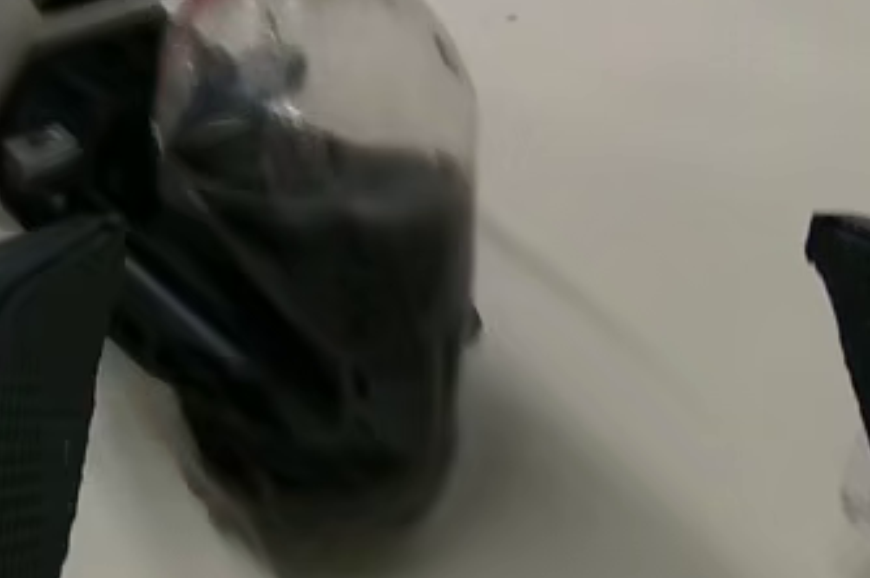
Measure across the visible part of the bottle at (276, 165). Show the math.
Real size: about 5.4 cm
Edge pixels: (162, 165), (475, 165)
Size in pixels = 475 - 162 = 313 px
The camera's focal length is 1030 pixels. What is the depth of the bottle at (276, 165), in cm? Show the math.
Distance from the camera = focal length * real size / size in pixels = 1030 * 5.4 / 313 = 17.8 cm
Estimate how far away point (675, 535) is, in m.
0.212
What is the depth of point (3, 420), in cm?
7.2
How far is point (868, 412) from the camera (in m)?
0.092
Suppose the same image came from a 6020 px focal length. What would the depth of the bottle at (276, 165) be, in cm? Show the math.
Distance from the camera = focal length * real size / size in pixels = 6020 * 5.4 / 313 = 103.9 cm
